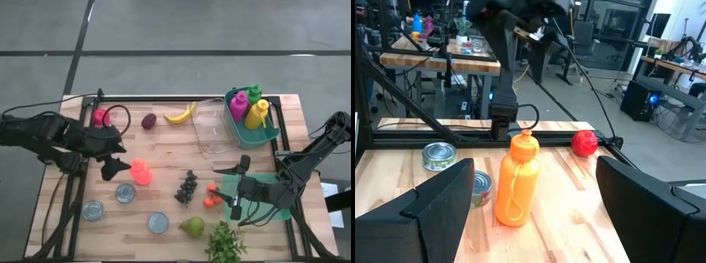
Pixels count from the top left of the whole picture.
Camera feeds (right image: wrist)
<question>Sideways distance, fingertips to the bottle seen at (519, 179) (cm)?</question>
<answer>left by 1.0 centimeters</answer>
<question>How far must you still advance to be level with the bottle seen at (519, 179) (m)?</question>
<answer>0.255 meters</answer>
